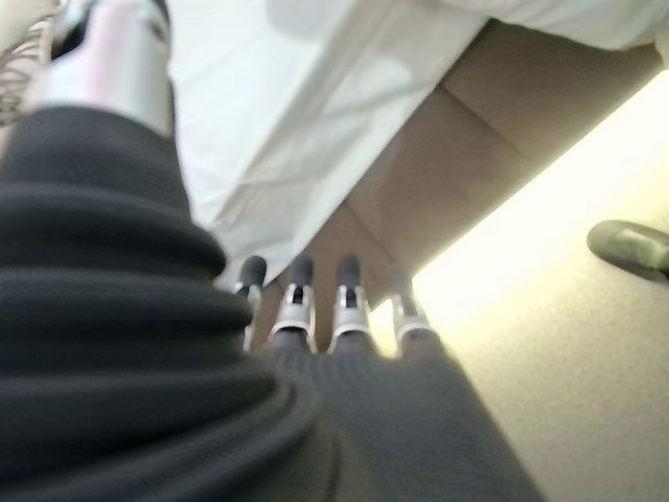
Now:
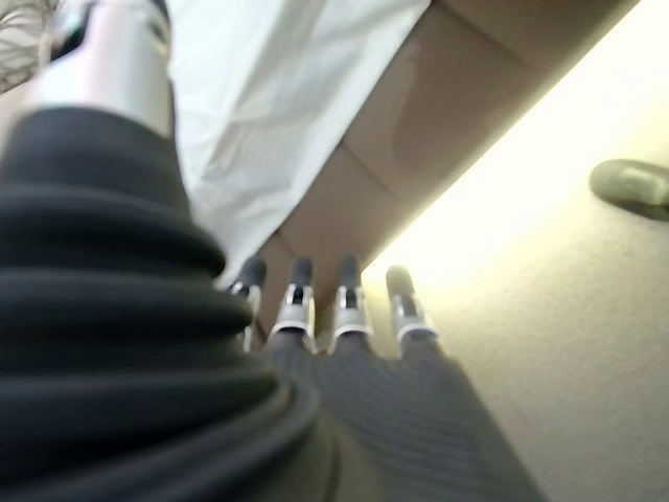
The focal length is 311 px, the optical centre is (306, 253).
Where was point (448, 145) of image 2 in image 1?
[446, 216]
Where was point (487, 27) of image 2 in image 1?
[484, 115]
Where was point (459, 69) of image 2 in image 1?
[457, 149]
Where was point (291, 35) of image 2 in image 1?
[303, 112]
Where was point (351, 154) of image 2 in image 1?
[353, 213]
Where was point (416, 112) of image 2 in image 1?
[416, 182]
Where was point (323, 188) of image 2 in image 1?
[325, 242]
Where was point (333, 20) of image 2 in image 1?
[343, 100]
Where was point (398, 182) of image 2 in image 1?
[398, 244]
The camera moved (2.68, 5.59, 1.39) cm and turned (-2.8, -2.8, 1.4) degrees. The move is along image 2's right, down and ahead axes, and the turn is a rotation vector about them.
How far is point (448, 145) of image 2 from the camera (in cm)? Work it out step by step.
In image 1: (446, 216)
Lens distortion: small
Corrected for the turn = (446, 216) rotated by (2.8, 2.8, -1.4) degrees = (465, 196)
Disparity in y = 196 - 145 = 51 px
Pixels from centre = 196 - 253 = -57 px
Depth = (focal length × move down - pixels from centre × move ahead) / disparity = (311 × 5.59 - (-57) × 1.39) / 51 = (1738.49 - (-79.23)) / 51 = 1817.72 / 51 = 35.6 cm
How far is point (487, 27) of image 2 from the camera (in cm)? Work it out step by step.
In image 1: (484, 115)
Lens distortion: small
Corrected for the turn = (484, 115) rotated by (2.8, 2.8, -1.4) degrees = (506, 87)
Disparity in y = 87 - 27 = 60 px
Pixels from centre = 87 - 253 = -166 px
Depth = (focal length × move down - pixels from centre × move ahead) / disparity = (311 × 5.59 - (-166) × 1.39) / 60 = (1738.49 - (-230.74)) / 60 = 1969.23 / 60 = 32.8 cm
